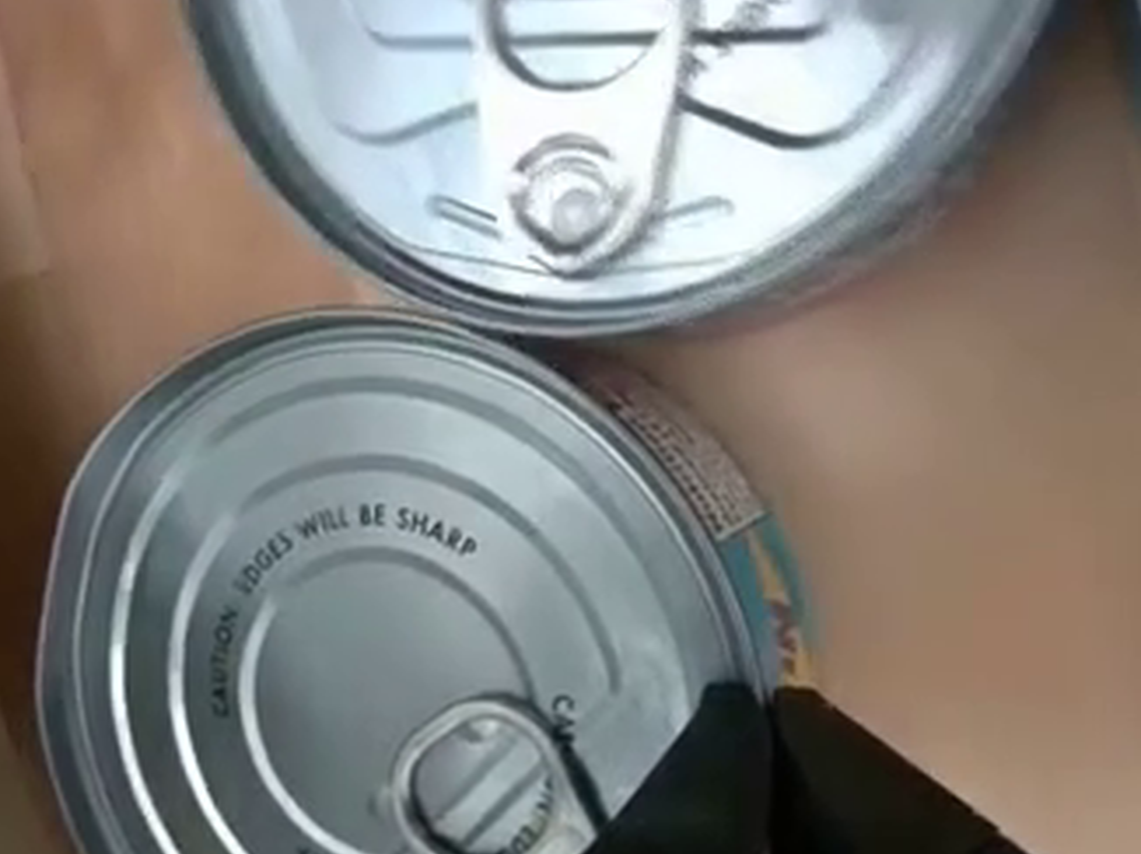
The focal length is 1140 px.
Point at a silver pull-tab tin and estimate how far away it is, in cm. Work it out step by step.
Position in the image: (579, 141)
Edge pixels: (477, 98), (677, 98)
Size in pixels = 677 - 477 = 200 px
Actual size ≈ 1.9 cm
Depth = focal length × actual size / size in pixels = 1140 × 1.9 / 200 = 10.8 cm
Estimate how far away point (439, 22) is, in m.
0.106
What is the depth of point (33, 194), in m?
0.159
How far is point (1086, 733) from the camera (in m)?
0.128
